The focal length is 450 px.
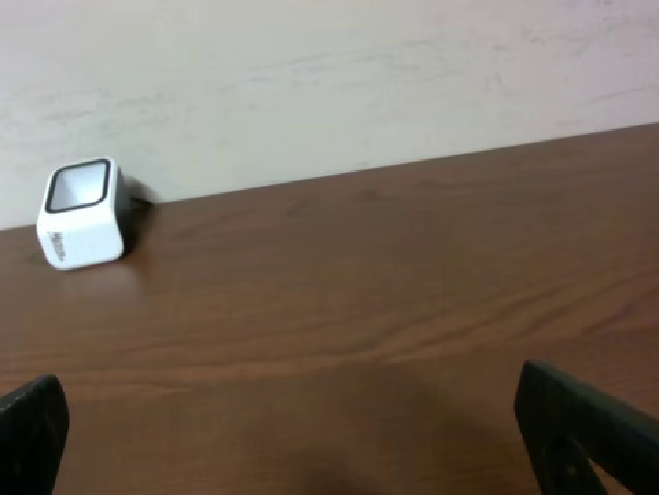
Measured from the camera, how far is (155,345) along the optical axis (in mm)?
357

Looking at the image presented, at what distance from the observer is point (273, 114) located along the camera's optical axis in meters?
0.555

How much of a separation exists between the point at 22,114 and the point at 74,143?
6.9 centimetres

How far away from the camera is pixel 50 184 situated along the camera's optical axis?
48.5cm

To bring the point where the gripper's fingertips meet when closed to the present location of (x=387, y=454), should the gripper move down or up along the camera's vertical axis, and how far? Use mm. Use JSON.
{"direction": "down", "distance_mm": 84}

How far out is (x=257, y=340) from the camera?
349 mm

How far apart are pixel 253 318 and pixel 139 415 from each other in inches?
4.57

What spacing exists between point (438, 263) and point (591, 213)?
0.163 metres

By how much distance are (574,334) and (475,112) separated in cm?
35.0

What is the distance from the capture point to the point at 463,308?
35.5cm

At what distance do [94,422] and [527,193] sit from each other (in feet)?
1.519

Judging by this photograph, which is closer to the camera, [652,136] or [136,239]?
[136,239]

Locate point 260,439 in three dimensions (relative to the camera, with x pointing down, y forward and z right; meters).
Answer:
(0.120, 0.275, -0.044)

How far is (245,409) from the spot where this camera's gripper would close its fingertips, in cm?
21.9

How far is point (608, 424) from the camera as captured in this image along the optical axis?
0.241 ft

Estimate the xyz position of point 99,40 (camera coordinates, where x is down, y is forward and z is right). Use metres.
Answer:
(-0.240, 0.486, -0.266)

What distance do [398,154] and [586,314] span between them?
12.91 inches

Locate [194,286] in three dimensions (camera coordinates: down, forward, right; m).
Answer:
(0.038, 0.421, -0.132)

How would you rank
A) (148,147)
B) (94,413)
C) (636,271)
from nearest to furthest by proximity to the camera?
(94,413) → (636,271) → (148,147)

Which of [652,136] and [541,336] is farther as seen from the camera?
[652,136]

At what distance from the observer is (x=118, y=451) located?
0.276 m

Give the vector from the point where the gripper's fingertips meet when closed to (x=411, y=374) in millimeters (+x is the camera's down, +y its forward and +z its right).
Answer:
(51, 212, 64)

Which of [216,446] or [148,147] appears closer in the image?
[216,446]

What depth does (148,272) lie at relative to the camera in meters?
0.451

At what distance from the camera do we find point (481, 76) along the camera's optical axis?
562 millimetres

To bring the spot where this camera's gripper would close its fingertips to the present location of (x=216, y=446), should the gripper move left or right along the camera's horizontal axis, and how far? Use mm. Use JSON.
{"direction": "left", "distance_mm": 61}

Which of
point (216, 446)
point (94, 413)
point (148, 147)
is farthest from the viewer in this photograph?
point (148, 147)
